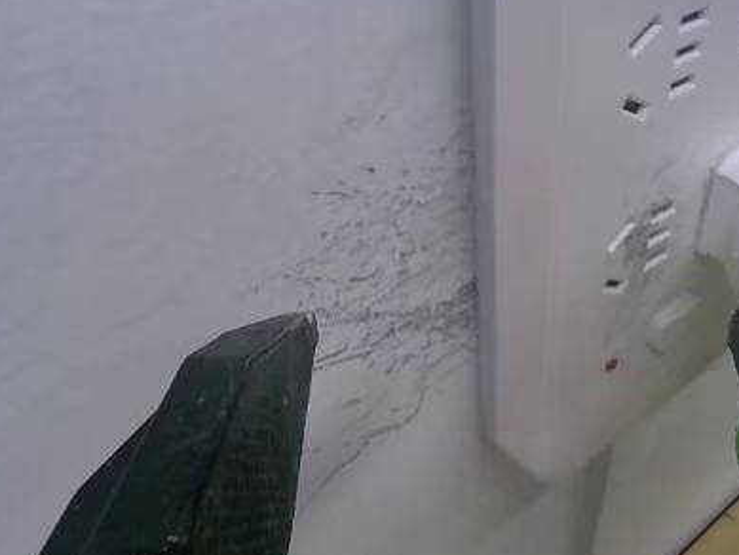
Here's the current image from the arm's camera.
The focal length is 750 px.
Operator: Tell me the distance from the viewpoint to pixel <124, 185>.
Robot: about 12.0 cm
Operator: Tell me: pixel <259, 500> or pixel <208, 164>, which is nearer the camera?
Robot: pixel <259, 500>
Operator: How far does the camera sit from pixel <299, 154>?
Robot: about 13.4 cm
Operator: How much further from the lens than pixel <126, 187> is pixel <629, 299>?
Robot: about 4.1 cm
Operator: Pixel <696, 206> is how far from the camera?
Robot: about 15.5 cm
